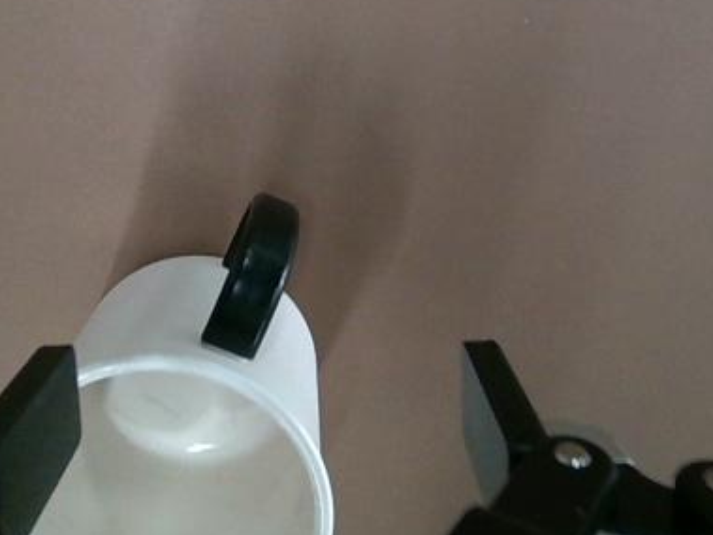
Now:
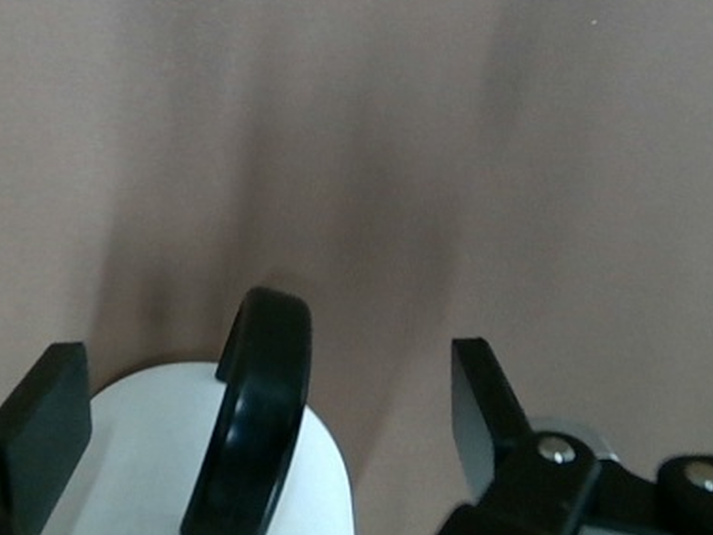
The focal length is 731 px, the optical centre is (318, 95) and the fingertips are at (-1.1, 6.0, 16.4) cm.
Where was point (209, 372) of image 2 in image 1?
[217, 261]
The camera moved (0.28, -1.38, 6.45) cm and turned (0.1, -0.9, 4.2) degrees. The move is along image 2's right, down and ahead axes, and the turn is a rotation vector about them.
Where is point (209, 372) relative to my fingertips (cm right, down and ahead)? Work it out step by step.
Match in image 1: (217, 261)
Lens distortion: small
Without the rotation = (217, 261) rotated by (-0.1, 0.9, -4.2) degrees = (241, 269)
Shift in y = 269 − 372 = -103 px
Pixels from centre = 269 − 95 = 174 px
Depth = (focal length × move down − pixels from centre × move ahead) ÷ shift = (731 × (-1.38) − 174 × 6.45) ÷ (-103) = (-1008.78 − 1122.3) ÷ (-103) = -2131.08 ÷ (-103) = 20.7 cm
Right of the camera = (x − centre x) × depth ÷ focal length = (209 − 318) × 20.7 ÷ 731 = -3.1 cm
Down from the camera = (y − centre y) × depth ÷ focal length = (372 − 95) × 20.7 ÷ 731 = 7.8 cm
From the fingertips = (right, down, depth) − fingertips = (-3.1, 7.8, 20.7) − (-1.1, 6.0, 16.4) = (-2.0, 1.8, 4.3) cm
Between the fingers? no
